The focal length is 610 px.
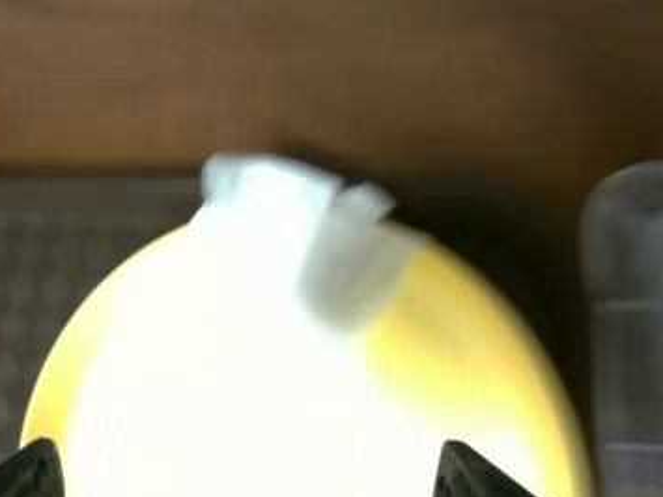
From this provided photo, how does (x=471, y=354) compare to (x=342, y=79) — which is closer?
(x=471, y=354)

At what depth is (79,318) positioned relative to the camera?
218 millimetres

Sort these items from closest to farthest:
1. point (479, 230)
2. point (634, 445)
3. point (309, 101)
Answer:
point (634, 445) → point (479, 230) → point (309, 101)

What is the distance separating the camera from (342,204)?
0.203 m

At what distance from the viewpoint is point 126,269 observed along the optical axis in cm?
22.0

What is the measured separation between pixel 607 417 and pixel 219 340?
0.131 meters

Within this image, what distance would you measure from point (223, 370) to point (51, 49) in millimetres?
184

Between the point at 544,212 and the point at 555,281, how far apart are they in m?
0.026

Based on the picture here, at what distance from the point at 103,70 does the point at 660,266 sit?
24.1 centimetres

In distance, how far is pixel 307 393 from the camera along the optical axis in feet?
0.726

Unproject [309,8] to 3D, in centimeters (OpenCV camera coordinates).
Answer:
(-1.1, -10.5, 27.2)

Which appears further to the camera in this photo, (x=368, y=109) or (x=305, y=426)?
(x=368, y=109)

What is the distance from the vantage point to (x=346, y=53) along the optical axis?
10.36 inches

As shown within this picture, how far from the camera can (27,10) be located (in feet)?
0.961

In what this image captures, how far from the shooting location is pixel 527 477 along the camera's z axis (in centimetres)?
19.8

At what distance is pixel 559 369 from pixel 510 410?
0.086 ft

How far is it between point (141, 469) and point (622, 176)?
0.206 meters

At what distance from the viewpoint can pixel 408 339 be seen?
221 millimetres

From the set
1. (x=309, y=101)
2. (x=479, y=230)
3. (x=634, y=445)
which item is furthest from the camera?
(x=309, y=101)

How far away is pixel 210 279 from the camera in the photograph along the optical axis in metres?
0.216

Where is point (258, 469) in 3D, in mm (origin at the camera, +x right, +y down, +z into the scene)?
(-27, 80, 215)

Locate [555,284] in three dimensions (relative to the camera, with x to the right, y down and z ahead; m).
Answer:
(0.077, 0.013, 0.225)
